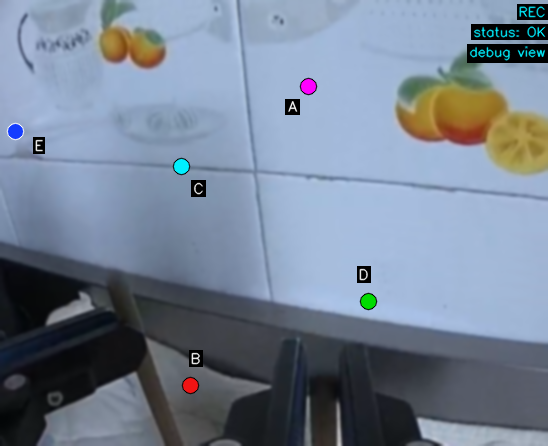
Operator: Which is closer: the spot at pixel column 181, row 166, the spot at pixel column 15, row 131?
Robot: The spot at pixel column 181, row 166.
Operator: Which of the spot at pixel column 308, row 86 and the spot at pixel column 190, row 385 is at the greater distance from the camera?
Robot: The spot at pixel column 190, row 385.
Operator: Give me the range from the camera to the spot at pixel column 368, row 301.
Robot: ~34.6 centimeters.
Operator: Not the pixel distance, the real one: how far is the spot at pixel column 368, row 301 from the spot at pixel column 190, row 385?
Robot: ~17.7 centimeters.
